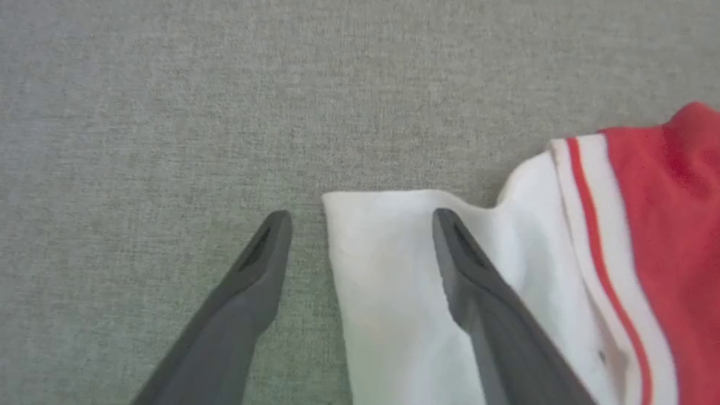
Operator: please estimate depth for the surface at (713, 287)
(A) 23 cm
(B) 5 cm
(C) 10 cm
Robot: C
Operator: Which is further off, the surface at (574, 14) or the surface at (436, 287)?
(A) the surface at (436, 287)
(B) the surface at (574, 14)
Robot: B
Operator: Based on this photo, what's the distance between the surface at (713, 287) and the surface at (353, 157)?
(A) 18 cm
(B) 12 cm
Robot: B
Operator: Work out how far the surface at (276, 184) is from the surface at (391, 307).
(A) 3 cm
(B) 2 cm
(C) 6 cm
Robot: C
